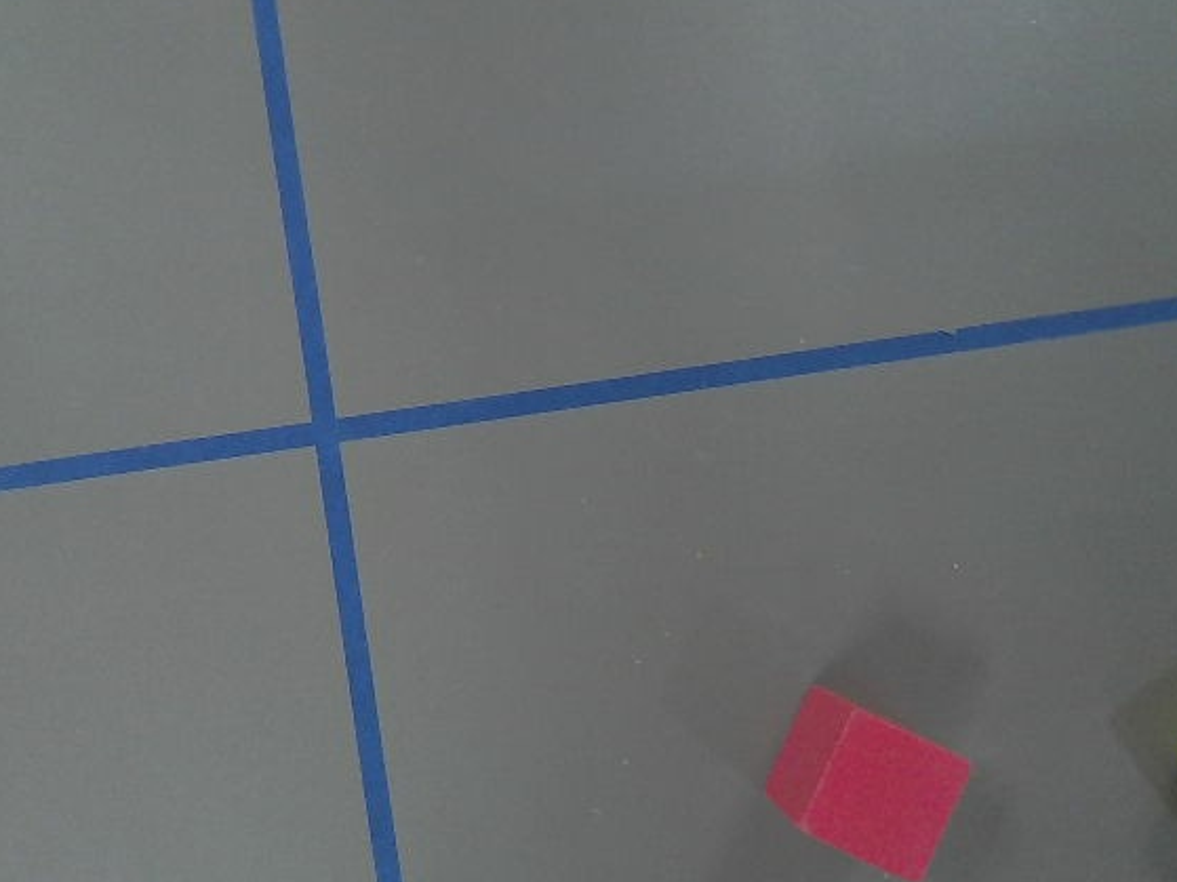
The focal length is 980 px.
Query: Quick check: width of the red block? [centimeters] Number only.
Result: 6.5
